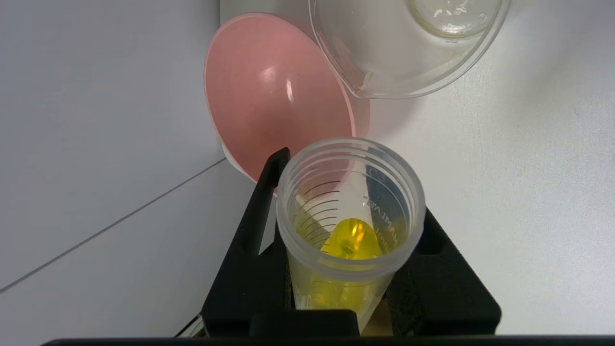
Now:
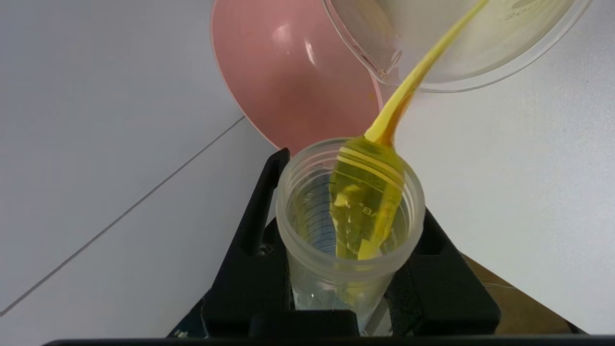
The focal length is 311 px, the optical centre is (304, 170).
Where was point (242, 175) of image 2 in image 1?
[210, 220]
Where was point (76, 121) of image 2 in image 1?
[56, 133]
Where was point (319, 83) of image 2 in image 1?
[297, 124]
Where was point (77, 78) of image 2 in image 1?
[68, 91]
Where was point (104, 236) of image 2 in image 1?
[53, 265]
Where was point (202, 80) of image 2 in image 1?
[186, 117]
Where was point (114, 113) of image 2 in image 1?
[95, 132]
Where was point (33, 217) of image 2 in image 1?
out of view
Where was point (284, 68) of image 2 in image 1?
[266, 108]
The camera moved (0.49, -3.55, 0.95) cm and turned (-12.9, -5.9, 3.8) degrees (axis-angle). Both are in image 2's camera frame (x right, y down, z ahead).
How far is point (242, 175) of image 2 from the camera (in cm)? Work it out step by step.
Match in image 1: (210, 220)
Lens distortion: small
With the camera's turn undone = (210, 220) rotated by (12.9, 5.9, -3.8) degrees = (246, 154)
Shift in y = 154 - 175 = -21 px
Pixels from centre = 154 - 170 = -16 px
Depth = (focal length * move down - pixels from centre * move ahead) / shift = (311 * (-3.55) - (-16) * 0.95) / (-21) = (-1104.05 - (-15.2)) / (-21) = -1088.85 / (-21) = 51.8 cm
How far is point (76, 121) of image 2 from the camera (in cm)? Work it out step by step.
Match in image 1: (56, 133)
Lens distortion: small
With the camera's turn undone = (56, 133) rotated by (12.9, 5.9, -3.8) degrees = (91, 80)
Shift in y = 80 - 121 = -41 px
Pixels from centre = 80 - 170 = -90 px
Depth = (focal length * move down - pixels from centre * move ahead) / shift = (311 * (-3.55) - (-90) * 0.95) / (-41) = (-1104.05 - (-85.5)) / (-41) = -1018.55 / (-41) = 24.8 cm
